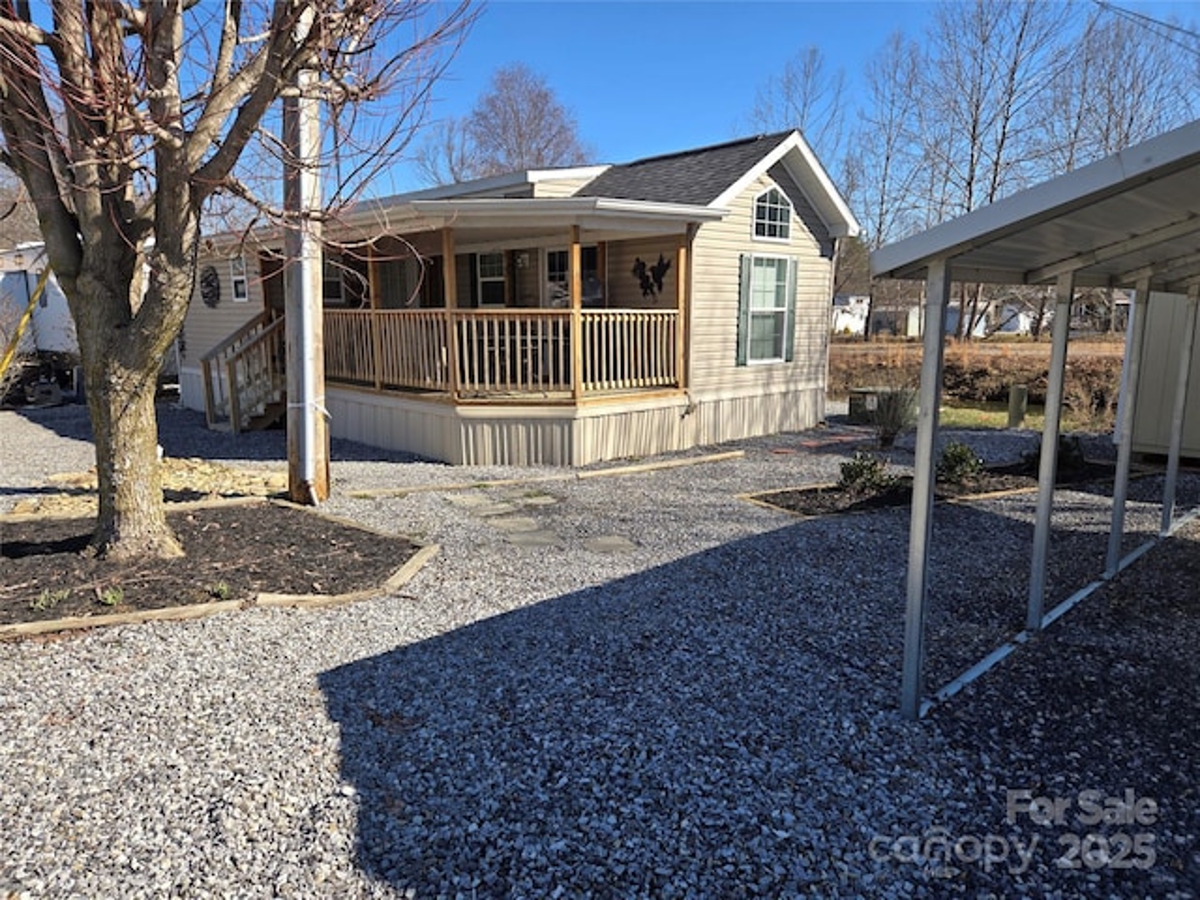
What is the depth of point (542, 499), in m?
7.637
